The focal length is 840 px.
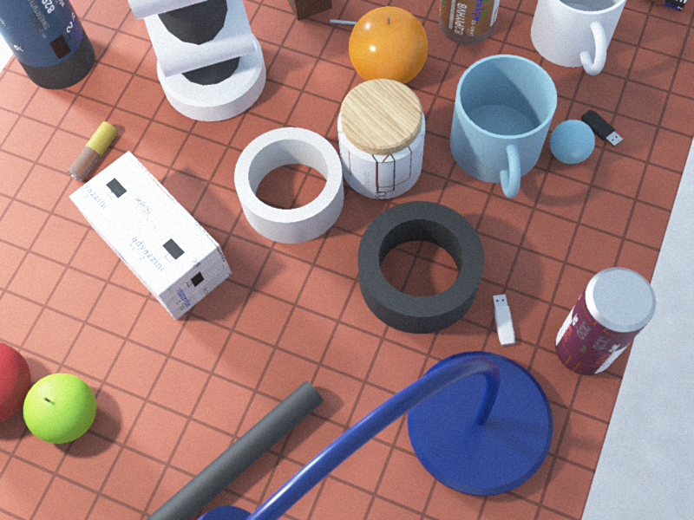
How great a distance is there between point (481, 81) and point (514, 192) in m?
0.124

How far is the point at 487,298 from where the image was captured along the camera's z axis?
787 millimetres

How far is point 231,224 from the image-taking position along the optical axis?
32.57 inches

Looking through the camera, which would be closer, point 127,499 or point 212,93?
point 127,499

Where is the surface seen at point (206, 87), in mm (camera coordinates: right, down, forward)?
(-142, -175, 850)

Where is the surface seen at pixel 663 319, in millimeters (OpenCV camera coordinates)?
(556, 105, 1478)

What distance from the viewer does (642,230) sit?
0.807 meters

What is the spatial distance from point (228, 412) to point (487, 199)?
32.1cm

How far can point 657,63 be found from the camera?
2.889ft

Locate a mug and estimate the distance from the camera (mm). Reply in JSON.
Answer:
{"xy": [501, 110], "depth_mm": 861}

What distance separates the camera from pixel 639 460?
1386 mm

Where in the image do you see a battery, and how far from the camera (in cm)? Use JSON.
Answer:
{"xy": [92, 152], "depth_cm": 84.6}

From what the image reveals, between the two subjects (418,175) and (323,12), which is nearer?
(418,175)

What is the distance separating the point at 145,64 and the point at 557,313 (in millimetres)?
504

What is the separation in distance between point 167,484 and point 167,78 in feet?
1.315

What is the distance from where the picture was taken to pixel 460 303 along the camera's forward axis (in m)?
0.735

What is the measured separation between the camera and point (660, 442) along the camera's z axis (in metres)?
1.396

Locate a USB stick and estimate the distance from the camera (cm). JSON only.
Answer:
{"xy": [601, 127], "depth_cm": 84.5}

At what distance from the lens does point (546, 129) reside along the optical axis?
775mm

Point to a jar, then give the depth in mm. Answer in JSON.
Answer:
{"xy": [381, 138], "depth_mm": 745}

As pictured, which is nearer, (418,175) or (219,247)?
(219,247)
